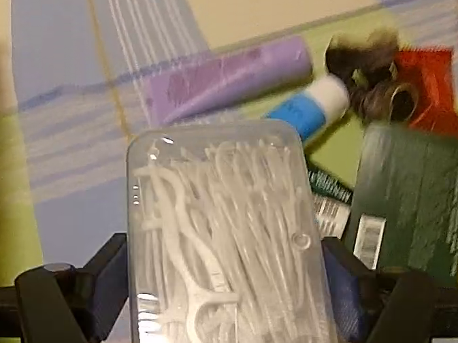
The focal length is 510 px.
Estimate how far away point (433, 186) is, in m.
0.258
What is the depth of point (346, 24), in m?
0.376
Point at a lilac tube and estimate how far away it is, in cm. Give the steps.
Position in the image: (213, 83)
Opposite edges: (146, 103), (309, 55)
Size in pixels = sqrt((309 - 146)**2 + (103 - 55)**2) = 170 px
Actual size ~ 11.0 cm
Depth = focal length * actual size / size in pixels = 510 * 11.0 / 170 = 33.0 cm
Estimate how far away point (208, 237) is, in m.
0.127
